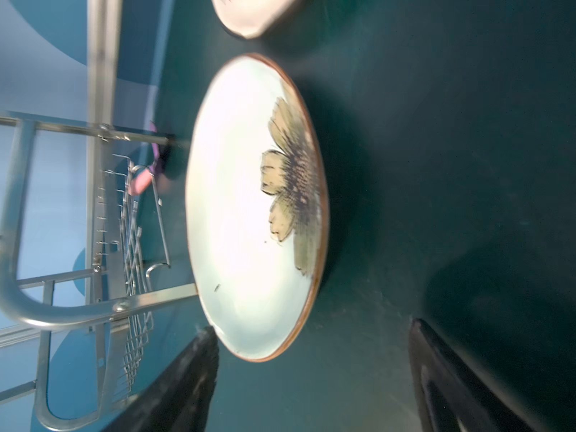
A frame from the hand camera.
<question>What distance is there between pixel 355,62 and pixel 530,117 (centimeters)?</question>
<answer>7.8 centimeters</answer>
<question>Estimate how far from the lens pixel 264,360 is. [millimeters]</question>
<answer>154 millimeters</answer>
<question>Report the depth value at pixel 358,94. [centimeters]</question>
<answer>11.7 centimeters</answer>
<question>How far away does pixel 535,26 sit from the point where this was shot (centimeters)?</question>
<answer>6.7 centimeters</answer>
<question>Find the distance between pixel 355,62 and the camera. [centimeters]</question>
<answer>11.8 centimeters</answer>
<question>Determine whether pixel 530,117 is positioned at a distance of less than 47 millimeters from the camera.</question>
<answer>no</answer>
